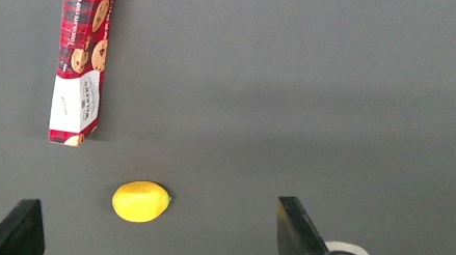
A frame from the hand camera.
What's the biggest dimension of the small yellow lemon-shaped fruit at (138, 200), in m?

0.081 meters

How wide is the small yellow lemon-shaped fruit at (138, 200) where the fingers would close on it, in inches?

2.3 inches

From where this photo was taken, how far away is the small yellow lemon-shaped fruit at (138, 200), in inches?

22.5 inches

